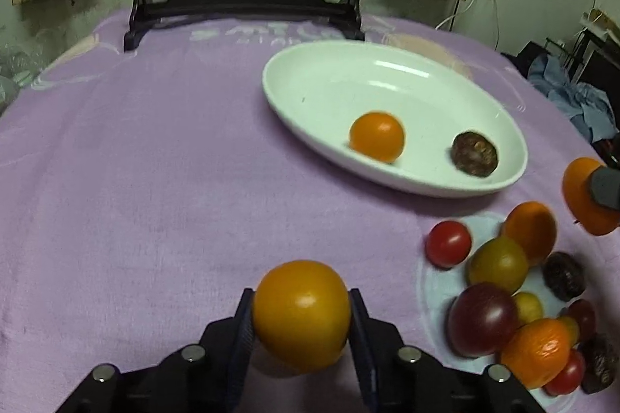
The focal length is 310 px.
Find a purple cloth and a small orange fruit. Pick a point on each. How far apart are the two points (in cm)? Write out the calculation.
Purple cloth: pixel (138, 188), depth: about 17.6 cm
Small orange fruit: pixel (375, 135), depth: about 19.2 cm
Gap in the image plane: about 15.7 cm
Depth gap = 19.2 - 17.6 = 1.6 cm
Straight-line distance = sqrt(gap in the image plane^2 + depth gap^2) = sqrt(15.7^2 + 1.6^2) = 15.8 cm
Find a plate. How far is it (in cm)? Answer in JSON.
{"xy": [318, 85], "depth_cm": 28.7}
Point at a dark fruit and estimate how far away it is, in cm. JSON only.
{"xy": [483, 316], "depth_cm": 12.3}
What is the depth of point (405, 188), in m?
0.186
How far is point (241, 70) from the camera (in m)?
0.292
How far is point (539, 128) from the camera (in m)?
0.339
